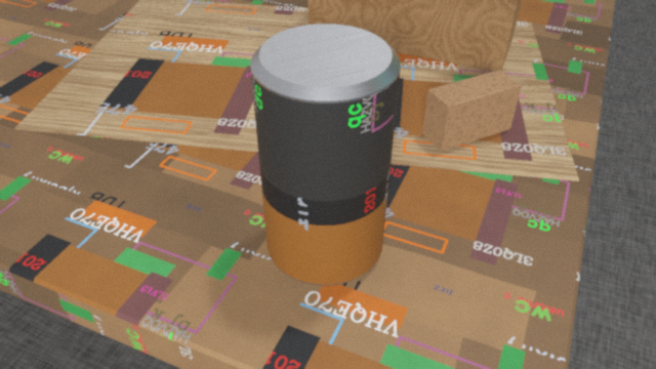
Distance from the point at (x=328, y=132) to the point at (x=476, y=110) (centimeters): 18
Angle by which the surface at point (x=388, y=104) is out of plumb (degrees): 1
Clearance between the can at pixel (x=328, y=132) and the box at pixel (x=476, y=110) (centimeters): 9
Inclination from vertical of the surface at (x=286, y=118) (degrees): 0
